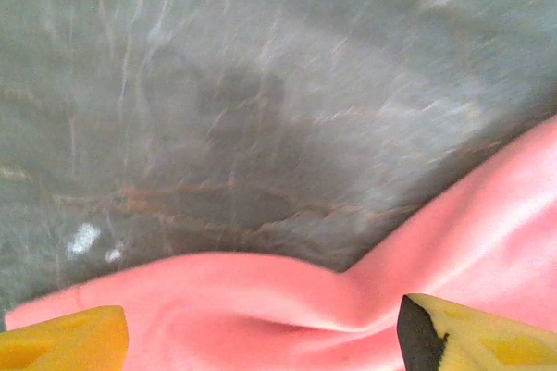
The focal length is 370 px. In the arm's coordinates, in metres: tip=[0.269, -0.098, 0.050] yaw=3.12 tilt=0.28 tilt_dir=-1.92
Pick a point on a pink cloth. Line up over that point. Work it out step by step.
Pink cloth: pixel (228, 327)
Going straight down, the gripper lands at: (252, 258)
Offset right in the picture ≈ -0.009 m
Offset up in the picture ≈ -0.026 m
Picture right, in the arm's axes = (cos(yaw), sin(yaw)) = (cos(3.12), sin(3.12)) = (-1.000, 0.022)
Picture up, in the arm's axes = (-sin(yaw), cos(yaw)) = (-0.022, -1.000)
Move = offset right × picture right + offset up × picture up = -0.009 × (-1.000, 0.022) + (-0.026) × (-0.022, -1.000) = (0.010, 0.026) m
Target = tip + move = (0.269, -0.098) + (0.010, 0.026) = (0.279, -0.072) m
Length of the move = √(0.010² + 0.026²) = 0.028 m
Lined up already (within 0.02 m)? 0.028 ≥ 0.02, so no
